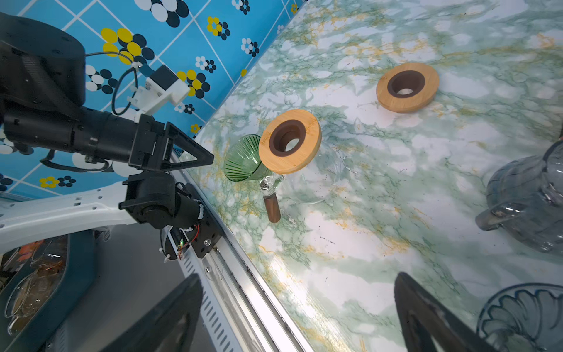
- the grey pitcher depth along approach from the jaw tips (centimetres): 10.9
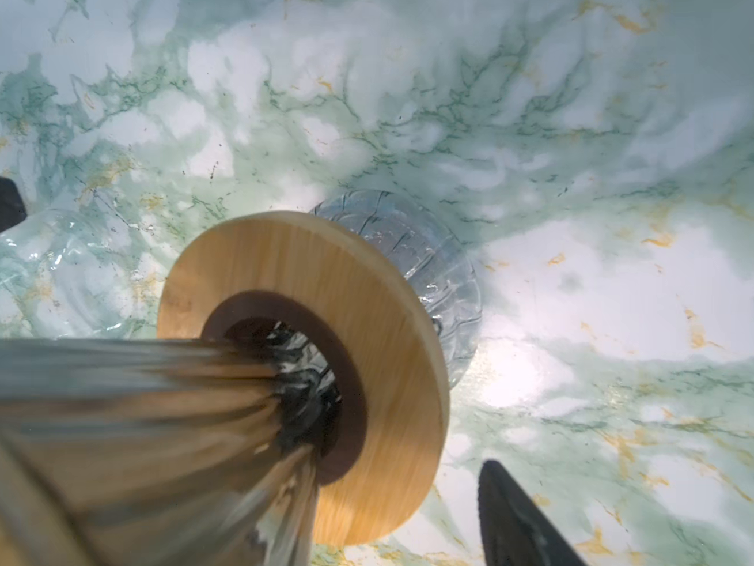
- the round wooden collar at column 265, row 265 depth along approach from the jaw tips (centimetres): 3.5
